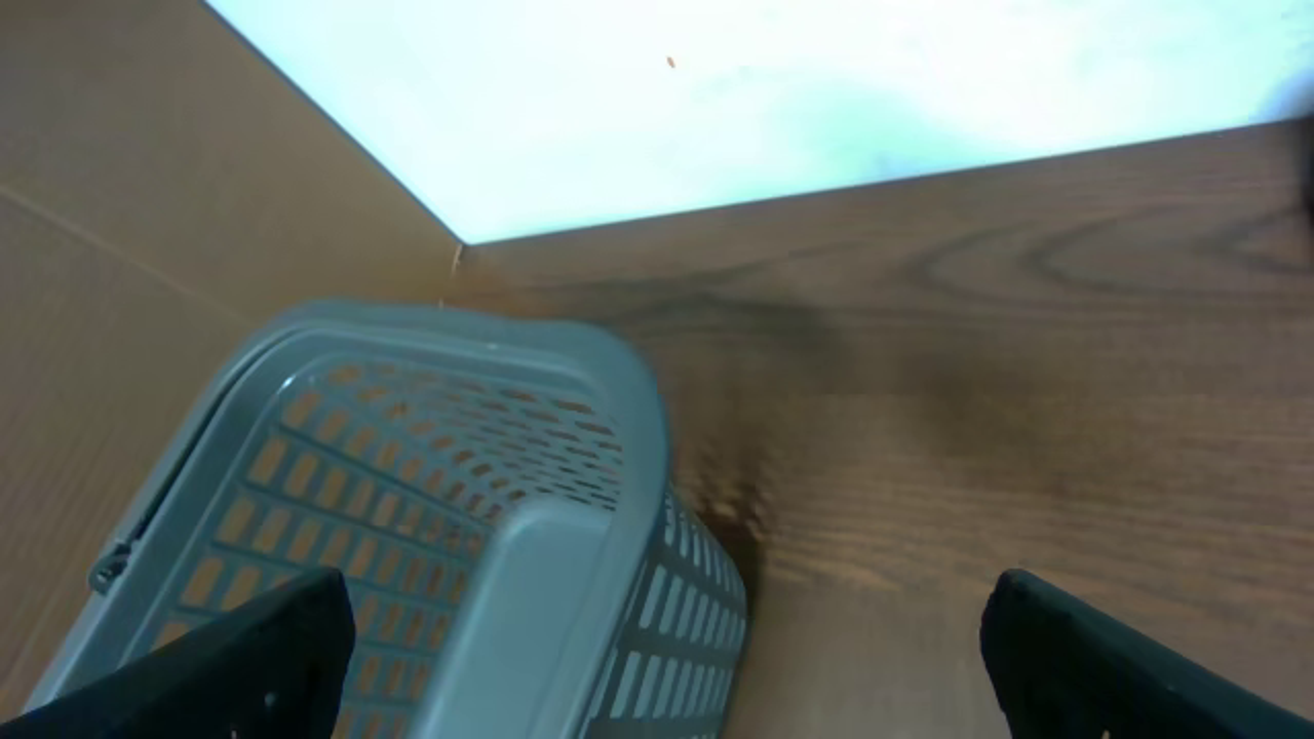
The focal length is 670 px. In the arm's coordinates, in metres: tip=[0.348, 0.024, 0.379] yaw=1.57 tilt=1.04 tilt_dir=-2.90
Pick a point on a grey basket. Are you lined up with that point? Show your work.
Grey basket: pixel (421, 448)
Where the gripper would land if lowered straight down: (903, 726)
Error right in the image ≈ -0.284 m
Error up in the image ≈ 0.173 m
Image right, in the arm's axes = (cos(yaw), sin(yaw)) = (cos(1.57), sin(1.57)) = (0.001, 1.000)
Image up, in the arm's axes = (-sin(yaw), cos(yaw)) = (-1.000, 0.001)
Move = error right × image right + error up × image up = -0.284 × (0.001, 1.000) + 0.173 × (-1.000, 0.001) = (-0.173, -0.284) m
Target = tip + move = (0.348, 0.024) + (-0.173, -0.284) = (0.175, -0.260) m
Distance to move = √((-0.173)² + (-0.284)²) = 0.333 m
Lined up (within 0.02 m)? 0.333 ≥ 0.02, so no
